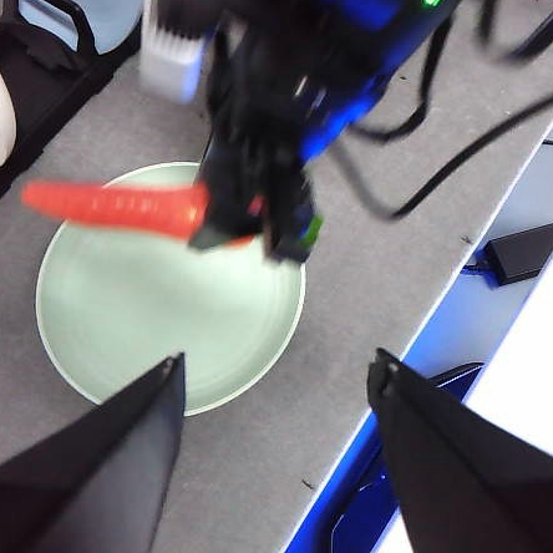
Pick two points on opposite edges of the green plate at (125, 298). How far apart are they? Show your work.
Real size: about 18.8 cm
Edge pixels: (36, 311), (291, 332)
Apparent size = sqrt((291 - 36)^2 + (332 - 311)^2) = 256 px
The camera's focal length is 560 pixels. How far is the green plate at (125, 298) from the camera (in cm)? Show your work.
Distance from the camera = focal length * real size / apparent size = 560 * 18.8 / 256 = 41.1 cm
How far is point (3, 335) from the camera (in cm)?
43.6
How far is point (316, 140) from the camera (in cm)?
25.1
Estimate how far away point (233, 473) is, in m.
0.392
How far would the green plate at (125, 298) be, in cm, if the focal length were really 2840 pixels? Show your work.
Distance from the camera = focal length * real size / apparent size = 2840 * 18.8 / 256 = 208.6 cm
